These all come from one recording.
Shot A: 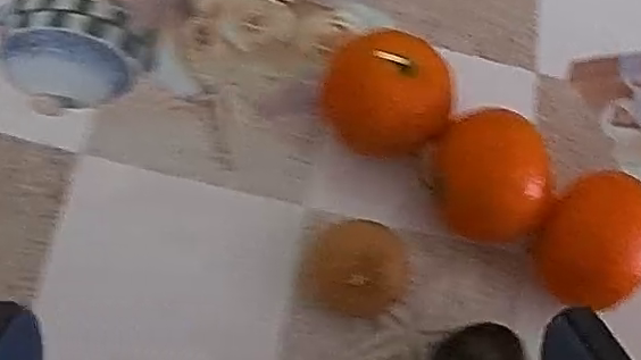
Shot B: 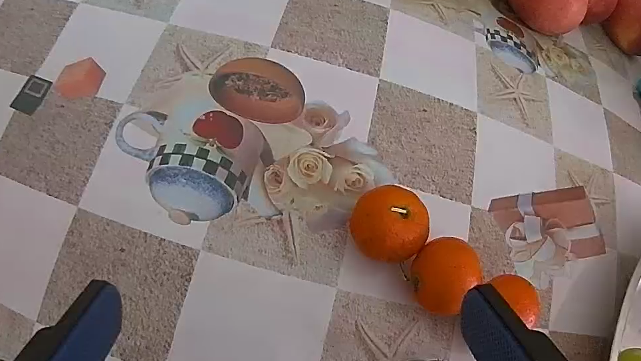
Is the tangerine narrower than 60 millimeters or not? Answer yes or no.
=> yes
